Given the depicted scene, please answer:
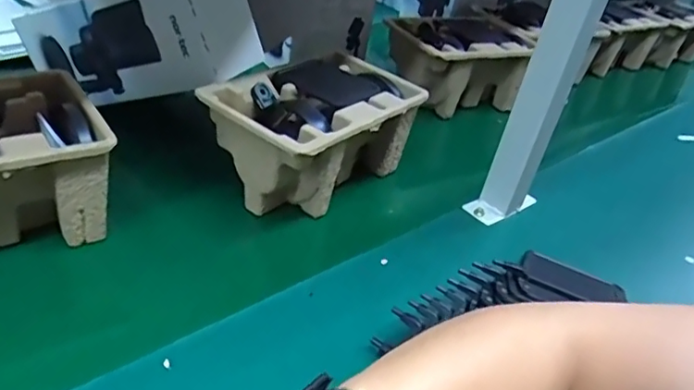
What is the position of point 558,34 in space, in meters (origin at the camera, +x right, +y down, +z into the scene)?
(0.212, -0.161, 0.569)

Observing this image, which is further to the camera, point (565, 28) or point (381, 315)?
point (565, 28)

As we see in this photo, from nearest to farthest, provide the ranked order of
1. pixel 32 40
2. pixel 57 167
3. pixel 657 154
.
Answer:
pixel 57 167, pixel 32 40, pixel 657 154

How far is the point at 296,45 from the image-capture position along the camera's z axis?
2.762 feet

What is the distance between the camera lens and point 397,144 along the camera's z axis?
66.4 centimetres

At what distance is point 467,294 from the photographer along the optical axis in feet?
1.58

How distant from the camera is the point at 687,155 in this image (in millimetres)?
933

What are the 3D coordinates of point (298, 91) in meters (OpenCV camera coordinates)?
(-0.052, -0.111, 0.603)

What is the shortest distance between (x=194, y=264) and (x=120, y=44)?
0.25 meters

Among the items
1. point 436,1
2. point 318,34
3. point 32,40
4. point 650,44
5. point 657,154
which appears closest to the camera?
point 32,40

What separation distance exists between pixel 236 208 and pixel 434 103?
1.262 feet

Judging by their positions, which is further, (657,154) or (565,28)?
(657,154)

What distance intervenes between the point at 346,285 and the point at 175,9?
319 mm

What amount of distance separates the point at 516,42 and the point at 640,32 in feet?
1.38

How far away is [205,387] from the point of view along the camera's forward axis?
16.06 inches

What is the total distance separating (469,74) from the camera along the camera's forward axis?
82.0 cm

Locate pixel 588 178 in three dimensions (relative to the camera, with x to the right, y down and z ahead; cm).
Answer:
(40.4, -2.7, 94.8)

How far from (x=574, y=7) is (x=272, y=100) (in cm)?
30.6

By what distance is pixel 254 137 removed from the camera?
531mm

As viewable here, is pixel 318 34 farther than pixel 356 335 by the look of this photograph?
Yes

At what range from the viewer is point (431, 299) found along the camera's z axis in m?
0.47

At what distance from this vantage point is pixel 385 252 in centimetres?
56.0

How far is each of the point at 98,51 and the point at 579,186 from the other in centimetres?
75.8
